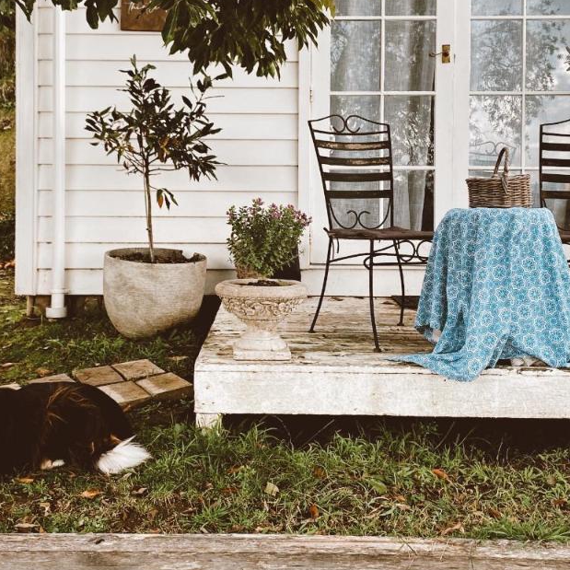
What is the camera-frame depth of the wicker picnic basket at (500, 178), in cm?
292.0
